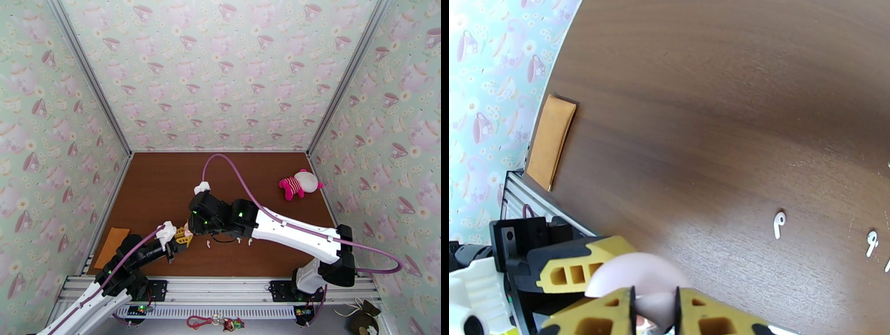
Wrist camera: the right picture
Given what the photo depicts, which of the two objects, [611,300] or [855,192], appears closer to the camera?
[611,300]

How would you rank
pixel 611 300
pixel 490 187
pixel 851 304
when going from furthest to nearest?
1. pixel 490 187
2. pixel 851 304
3. pixel 611 300

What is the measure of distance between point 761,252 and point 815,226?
0.075m

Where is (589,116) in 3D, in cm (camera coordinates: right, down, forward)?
(-13.7, -8.8, 42.0)

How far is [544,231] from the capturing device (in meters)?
0.165

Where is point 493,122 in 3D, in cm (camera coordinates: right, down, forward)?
(-39.1, -10.1, 46.0)

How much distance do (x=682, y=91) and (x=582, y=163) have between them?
20.7cm

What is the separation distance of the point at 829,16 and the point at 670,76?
0.867 ft

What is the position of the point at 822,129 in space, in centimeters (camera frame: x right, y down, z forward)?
(18.6, -4.7, 26.5)

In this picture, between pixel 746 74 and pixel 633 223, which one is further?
pixel 633 223

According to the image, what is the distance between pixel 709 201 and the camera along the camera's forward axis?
1.059ft

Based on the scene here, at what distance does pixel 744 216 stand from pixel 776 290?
0.359 ft

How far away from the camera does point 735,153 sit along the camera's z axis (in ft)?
1.025

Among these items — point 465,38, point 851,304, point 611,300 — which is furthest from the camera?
point 465,38

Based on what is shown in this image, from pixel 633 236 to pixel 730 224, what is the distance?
145mm

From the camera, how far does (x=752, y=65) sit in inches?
12.06

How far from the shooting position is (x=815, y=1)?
0.260 meters

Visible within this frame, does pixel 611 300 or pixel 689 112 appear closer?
pixel 611 300

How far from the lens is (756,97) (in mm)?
303

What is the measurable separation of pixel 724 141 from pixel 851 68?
0.688 ft

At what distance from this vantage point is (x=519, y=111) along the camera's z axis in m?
0.512

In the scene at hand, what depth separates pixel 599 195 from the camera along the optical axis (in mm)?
399

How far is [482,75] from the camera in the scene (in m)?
0.397
